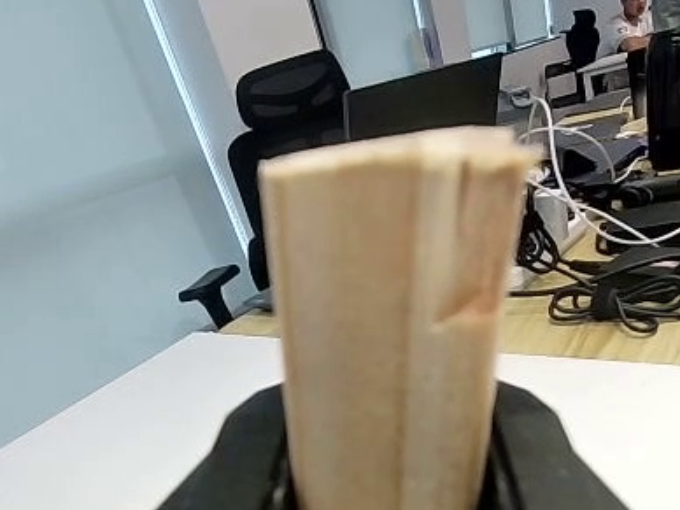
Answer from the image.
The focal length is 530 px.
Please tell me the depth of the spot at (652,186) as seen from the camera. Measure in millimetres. 722mm
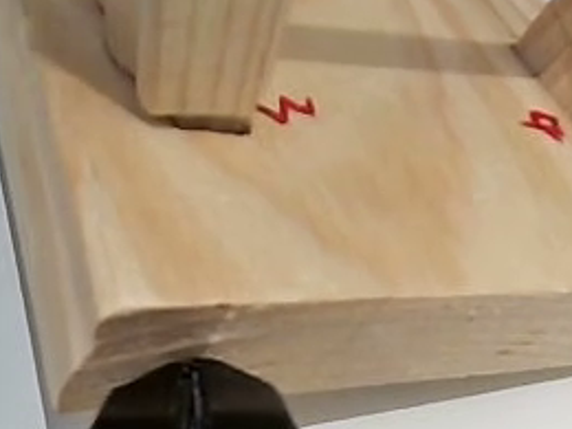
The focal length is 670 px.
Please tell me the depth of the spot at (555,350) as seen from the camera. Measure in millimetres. 137mm
